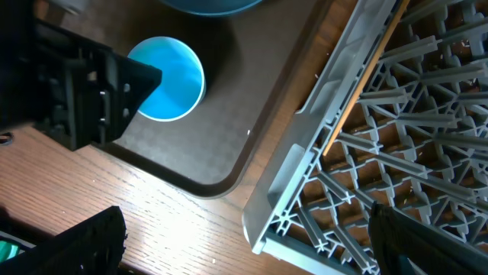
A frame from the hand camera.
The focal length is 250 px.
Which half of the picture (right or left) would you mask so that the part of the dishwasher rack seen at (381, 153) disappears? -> right
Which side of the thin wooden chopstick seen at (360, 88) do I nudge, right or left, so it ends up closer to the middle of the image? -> right
